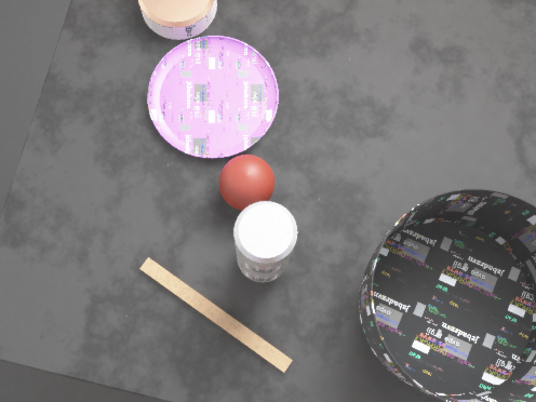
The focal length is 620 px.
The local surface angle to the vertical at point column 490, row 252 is 90°.
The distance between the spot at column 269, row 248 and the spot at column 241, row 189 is 11.2 centimeters.
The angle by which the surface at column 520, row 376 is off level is 85°.
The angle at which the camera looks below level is 75°.
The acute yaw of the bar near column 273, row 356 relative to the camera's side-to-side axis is 35°.
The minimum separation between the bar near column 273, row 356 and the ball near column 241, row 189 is 9.2 centimeters.
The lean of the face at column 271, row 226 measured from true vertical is 90°.
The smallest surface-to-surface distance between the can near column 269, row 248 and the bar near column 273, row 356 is 4.2 centimeters.
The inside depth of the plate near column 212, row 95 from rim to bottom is 0.8 centimeters.
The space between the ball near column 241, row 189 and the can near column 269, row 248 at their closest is 1.9 centimeters.
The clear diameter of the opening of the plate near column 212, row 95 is 13.9 centimeters.
